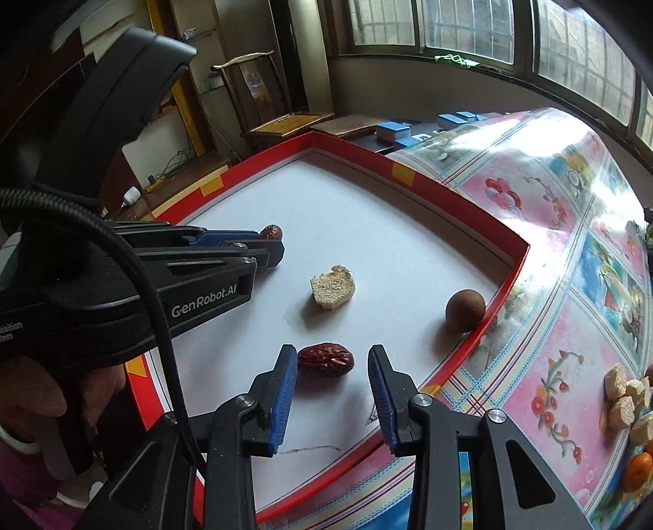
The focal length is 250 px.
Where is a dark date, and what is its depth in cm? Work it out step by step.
Position in the image: (329, 359)
Opposite edges: (325, 376), (326, 342)
Span in pixels = sqrt((326 - 325)^2 + (376 - 342)^2) = 34 px
True span: about 1.8 cm
Depth = focal length * true span / span in pixels = 250 * 1.8 / 34 = 13.2 cm
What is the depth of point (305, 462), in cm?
10.9
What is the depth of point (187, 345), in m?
0.153
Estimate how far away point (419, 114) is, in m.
1.150
